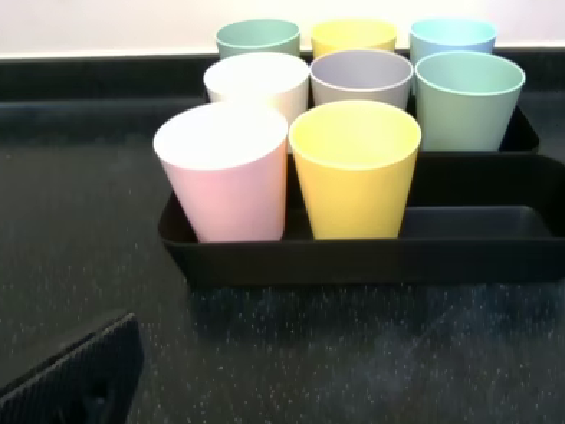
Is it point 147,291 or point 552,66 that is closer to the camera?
point 147,291

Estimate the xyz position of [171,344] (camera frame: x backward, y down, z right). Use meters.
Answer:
(-0.276, 0.075, -0.062)

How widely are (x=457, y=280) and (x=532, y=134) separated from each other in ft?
0.441

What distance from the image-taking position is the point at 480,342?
25.2cm

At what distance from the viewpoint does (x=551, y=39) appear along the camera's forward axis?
1.433 feet

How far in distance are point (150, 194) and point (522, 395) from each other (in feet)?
0.995

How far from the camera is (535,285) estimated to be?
0.278 m

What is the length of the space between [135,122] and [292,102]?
0.221 m

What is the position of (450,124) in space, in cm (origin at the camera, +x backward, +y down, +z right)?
(-31.0, -6.1, 11.7)

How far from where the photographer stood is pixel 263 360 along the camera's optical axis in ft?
0.856

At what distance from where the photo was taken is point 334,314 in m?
0.280

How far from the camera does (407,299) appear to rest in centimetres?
28.2

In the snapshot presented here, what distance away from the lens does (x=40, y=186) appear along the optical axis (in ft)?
1.368

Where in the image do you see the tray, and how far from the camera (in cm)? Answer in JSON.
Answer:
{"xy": [506, 255], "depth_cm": 26.1}

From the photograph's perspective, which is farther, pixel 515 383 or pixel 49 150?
pixel 49 150

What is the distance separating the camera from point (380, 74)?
1.178 ft

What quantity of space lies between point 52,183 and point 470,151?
0.344 metres

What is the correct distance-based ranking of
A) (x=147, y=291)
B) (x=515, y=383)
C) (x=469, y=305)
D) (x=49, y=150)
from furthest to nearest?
1. (x=49, y=150)
2. (x=147, y=291)
3. (x=469, y=305)
4. (x=515, y=383)
